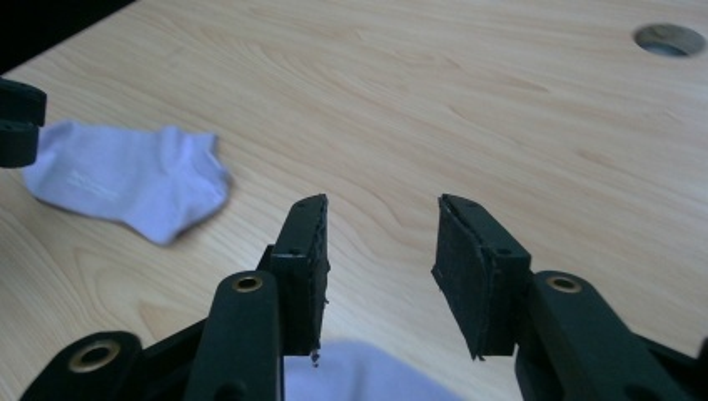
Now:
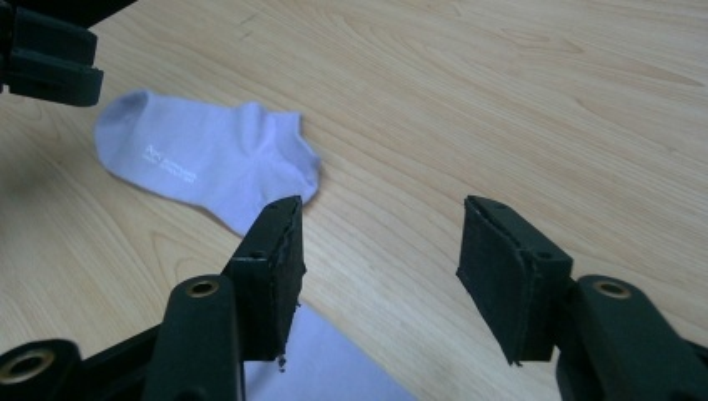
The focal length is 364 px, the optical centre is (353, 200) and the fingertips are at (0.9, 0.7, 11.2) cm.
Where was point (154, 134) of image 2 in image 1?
[79, 160]
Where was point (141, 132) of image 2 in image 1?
[66, 159]
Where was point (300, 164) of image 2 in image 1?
[211, 177]
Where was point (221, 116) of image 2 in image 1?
[143, 139]
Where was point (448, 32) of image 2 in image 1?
[350, 55]
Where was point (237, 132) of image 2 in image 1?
[157, 153]
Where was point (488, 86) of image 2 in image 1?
[380, 99]
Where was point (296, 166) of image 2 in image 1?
[208, 179]
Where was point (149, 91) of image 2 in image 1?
[75, 120]
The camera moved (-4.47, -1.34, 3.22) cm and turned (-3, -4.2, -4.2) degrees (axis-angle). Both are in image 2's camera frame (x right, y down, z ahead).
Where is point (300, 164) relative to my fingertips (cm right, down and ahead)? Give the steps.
In image 1: (211, 177)
Lens distortion: small
With the camera's turn undone = (211, 177) rotated by (3, 4.2, 4.2) degrees = (243, 149)
Shift in x = 243 - 300 = -57 px
Pixels from centre = 243 - 353 = -110 px
Depth = (focal length * move right - pixels from centre * move ahead) / shift = (364 * (-4.47) - (-110) * 3.22) / (-57) = (-1627.08 - (-354.2)) / (-57) = -1272.88 / (-57) = 22.3 cm
Right of the camera = (x - centre x) * depth / focal length = (300 - 353) * 22.3 / 364 = -3.2 cm
Down from the camera = (y - centre y) * depth / focal length = (164 - 200) * 22.3 / 364 = -2.2 cm
Offset = (right, down, depth) - fingertips = (-3.2, -2.2, 22.3) - (0.9, 0.7, 11.2) = (-4.1, -2.9, 11.1) cm
Between the fingers? no
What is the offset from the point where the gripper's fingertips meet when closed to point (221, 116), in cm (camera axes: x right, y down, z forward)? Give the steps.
In image 1: (143, 139)
Lens distortion: small
With the camera's turn undone = (143, 139) rotated by (3, 4.2, 4.2) degrees = (181, 108)
Shift in x = 181 - 221 = -40 px
Pixels from centre = 181 - 353 = -172 px
Depth = (focal length * move right - pixels from centre * move ahead) / shift = (364 * (-4.47) - (-172) * 3.22) / (-40) = (-1627.08 - (-553.84)) / (-40) = -1073.24 / (-40) = 26.8 cm
Right of the camera = (x - centre x) * depth / focal length = (221 - 353) * 26.8 / 364 = -9.7 cm
Down from the camera = (y - centre y) * depth / focal length = (116 - 200) * 26.8 / 364 = -6.2 cm
Offset = (right, down, depth) - fingertips = (-9.7, -6.2, 26.8) - (0.9, 0.7, 11.2) = (-10.6, -6.9, 15.6) cm
Between the fingers? no
